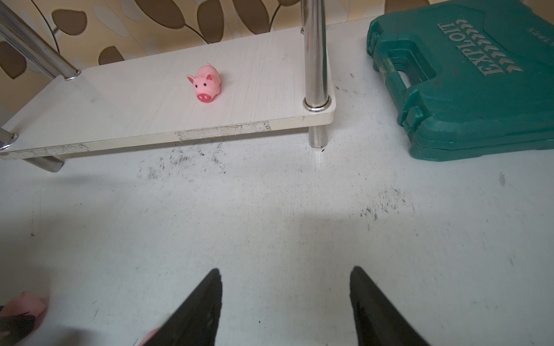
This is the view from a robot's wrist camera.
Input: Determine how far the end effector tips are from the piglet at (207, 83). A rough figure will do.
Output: About 24 cm.
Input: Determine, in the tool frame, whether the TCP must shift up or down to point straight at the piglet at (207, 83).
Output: Up.
